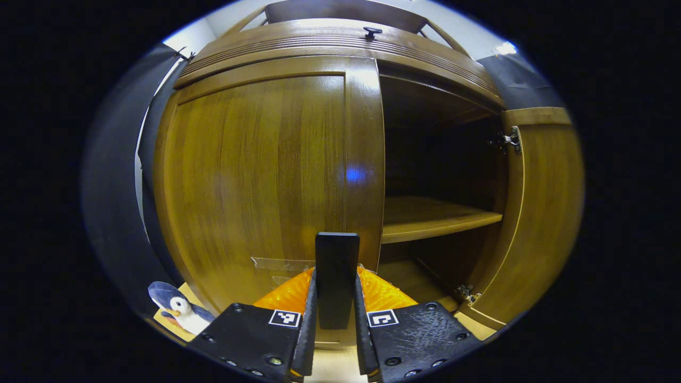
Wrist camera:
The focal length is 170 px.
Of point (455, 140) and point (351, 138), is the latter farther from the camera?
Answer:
No.
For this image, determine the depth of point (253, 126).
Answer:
12.9 centimetres.
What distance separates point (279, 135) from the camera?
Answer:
13.3 centimetres.
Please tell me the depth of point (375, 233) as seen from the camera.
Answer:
14.5 centimetres.
